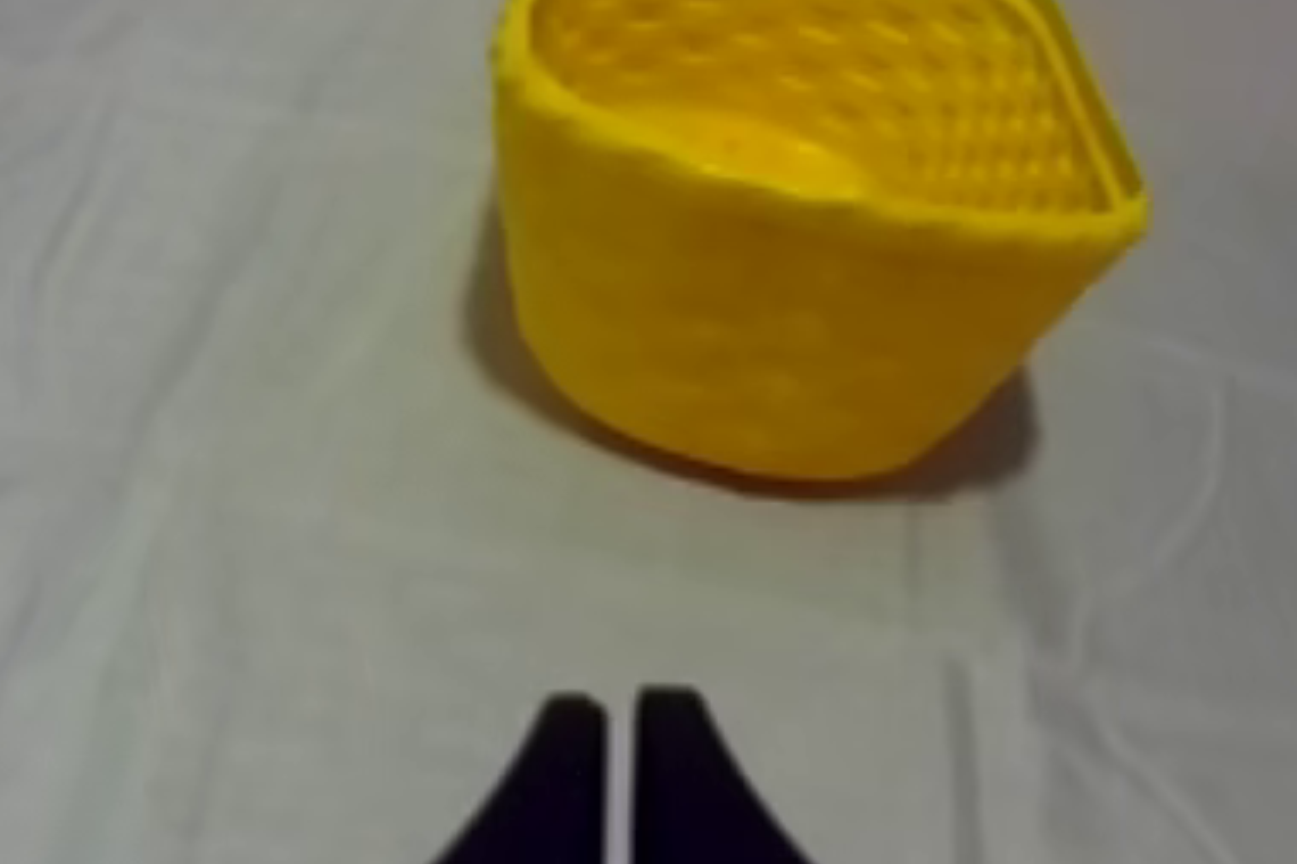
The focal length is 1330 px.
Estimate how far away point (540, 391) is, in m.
0.38
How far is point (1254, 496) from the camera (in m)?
0.43
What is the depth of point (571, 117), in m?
0.29
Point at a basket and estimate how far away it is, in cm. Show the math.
Pixel: (790, 281)
Edge pixels: (496, 94), (1102, 272)
Span in the image = sqrt((1102 - 496)**2 + (272 - 94)**2) = 632 px
Real span ~ 15.8 cm
Depth = focal length * real span / span in the image = 1330 * 15.8 / 632 = 33.2 cm
